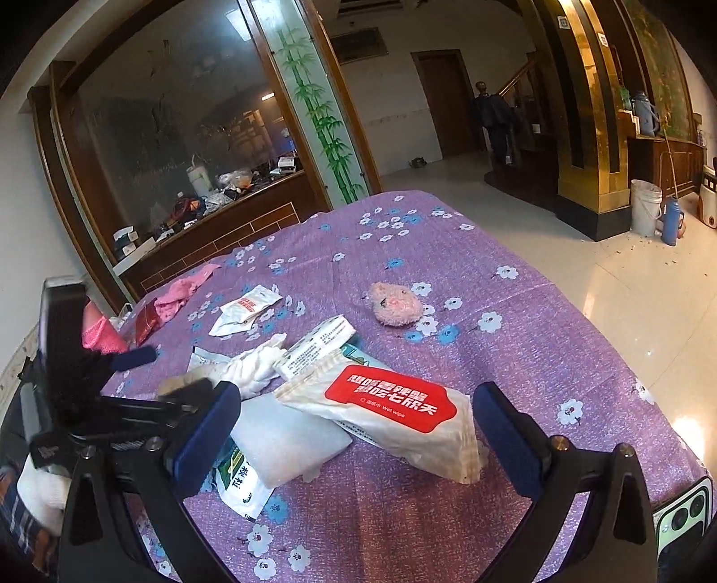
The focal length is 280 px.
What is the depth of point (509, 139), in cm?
217.8
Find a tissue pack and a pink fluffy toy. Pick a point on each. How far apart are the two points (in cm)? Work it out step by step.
Tissue pack: pixel (318, 345), depth ≈ 22.1 cm
Pink fluffy toy: pixel (394, 302), depth ≈ 24.5 cm
Offset across the image ≈ 7.3 cm
Depth offset = 24.5 - 22.1 = 2.4 cm
Distance = sqrt(offset across the image^2 + depth offset^2) = sqrt(7.3^2 + 2.4^2) = 7.7 cm
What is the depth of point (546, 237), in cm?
150.1
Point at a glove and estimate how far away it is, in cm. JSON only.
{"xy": [256, 363], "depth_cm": 24.1}
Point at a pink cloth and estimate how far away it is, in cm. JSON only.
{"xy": [184, 291], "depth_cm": 51.4}
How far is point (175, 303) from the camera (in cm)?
49.6
